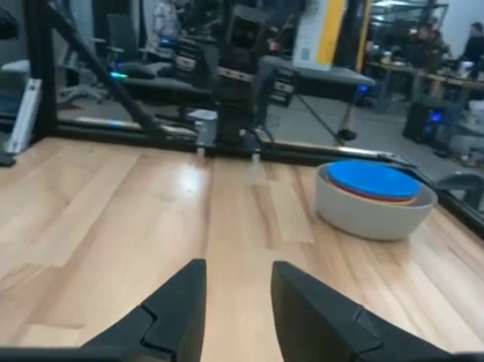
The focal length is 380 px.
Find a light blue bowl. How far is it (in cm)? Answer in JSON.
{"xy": [370, 179], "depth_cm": 50.3}
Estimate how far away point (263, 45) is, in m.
0.529
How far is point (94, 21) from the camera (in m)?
4.144
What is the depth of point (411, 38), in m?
4.742
